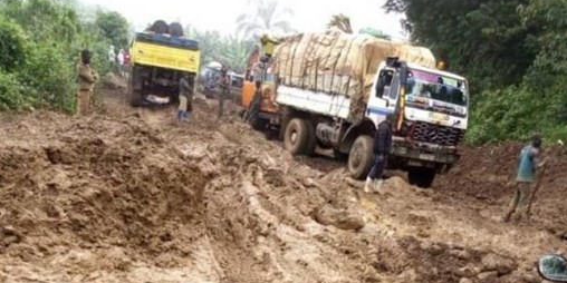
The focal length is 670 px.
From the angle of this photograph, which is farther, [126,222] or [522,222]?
[522,222]

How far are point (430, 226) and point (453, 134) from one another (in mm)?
3792

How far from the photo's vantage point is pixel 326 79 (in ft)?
47.9

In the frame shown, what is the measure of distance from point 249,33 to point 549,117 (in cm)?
4062

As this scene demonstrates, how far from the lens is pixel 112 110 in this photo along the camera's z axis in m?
15.9

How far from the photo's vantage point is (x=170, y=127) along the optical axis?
14.7m

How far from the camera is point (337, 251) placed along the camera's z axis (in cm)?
711

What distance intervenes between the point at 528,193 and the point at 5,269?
842 cm

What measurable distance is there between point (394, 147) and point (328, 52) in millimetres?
3570

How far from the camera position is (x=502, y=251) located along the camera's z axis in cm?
804

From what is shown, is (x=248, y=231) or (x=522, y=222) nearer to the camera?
(x=248, y=231)

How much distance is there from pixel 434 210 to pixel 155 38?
1061cm

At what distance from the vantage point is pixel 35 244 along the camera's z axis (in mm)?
4953

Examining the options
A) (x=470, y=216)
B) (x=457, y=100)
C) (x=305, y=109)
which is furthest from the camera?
(x=305, y=109)

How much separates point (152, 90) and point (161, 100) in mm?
445

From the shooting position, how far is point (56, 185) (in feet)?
18.6

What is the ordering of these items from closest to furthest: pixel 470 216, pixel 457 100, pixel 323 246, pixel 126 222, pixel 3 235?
pixel 3 235 → pixel 126 222 → pixel 323 246 → pixel 470 216 → pixel 457 100

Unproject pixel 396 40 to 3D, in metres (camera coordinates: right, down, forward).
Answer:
(2.45, -2.19, 14.46)

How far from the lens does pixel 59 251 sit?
5000 millimetres

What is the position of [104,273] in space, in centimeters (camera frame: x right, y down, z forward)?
(-130, 96, 485)

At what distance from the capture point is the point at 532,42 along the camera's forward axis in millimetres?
17151

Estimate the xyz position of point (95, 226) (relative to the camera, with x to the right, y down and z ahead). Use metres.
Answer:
(-1.55, 0.71, 5.51)

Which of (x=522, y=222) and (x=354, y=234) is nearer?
(x=354, y=234)
